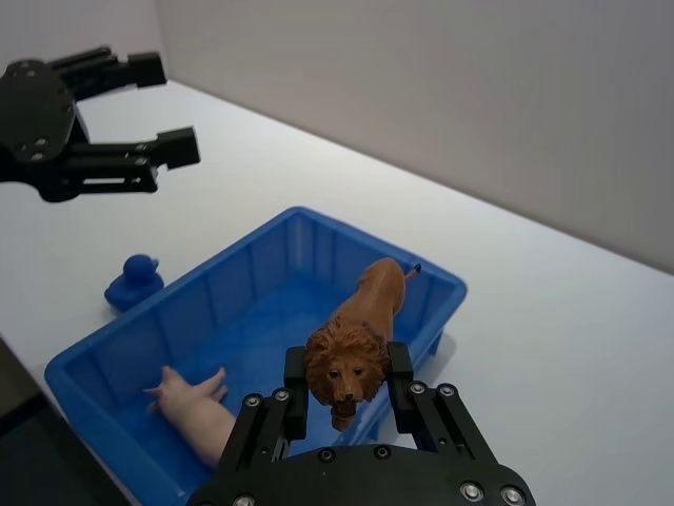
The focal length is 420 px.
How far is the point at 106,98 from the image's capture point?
0.766 metres

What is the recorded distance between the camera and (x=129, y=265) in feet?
1.183

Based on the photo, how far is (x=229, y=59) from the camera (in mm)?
753

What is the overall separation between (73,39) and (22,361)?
2.085 feet

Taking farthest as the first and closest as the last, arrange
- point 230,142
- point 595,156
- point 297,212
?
point 230,142 → point 595,156 → point 297,212

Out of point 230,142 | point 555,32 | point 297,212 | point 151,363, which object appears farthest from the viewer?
point 230,142

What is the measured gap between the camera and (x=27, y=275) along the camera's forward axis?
0.402 metres

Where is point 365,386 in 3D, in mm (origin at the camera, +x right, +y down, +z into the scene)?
(12, 50, 155)

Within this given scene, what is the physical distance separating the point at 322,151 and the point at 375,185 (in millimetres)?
124

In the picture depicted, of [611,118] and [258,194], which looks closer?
[611,118]

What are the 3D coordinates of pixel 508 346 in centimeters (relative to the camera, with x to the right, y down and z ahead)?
(15.4, 8.2, 36.5)

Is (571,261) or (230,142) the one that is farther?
(230,142)

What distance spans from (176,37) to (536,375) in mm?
857

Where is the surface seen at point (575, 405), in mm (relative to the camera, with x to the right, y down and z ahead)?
(189, 119, 322)

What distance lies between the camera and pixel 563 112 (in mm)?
455

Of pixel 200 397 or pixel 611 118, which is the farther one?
pixel 611 118

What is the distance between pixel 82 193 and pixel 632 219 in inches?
20.71

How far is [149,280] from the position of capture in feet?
1.220

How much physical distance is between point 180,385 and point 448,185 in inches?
17.77

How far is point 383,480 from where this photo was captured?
10.2 centimetres

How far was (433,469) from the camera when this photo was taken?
104mm

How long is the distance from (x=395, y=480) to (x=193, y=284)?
0.243 metres

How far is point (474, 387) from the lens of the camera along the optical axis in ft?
1.083
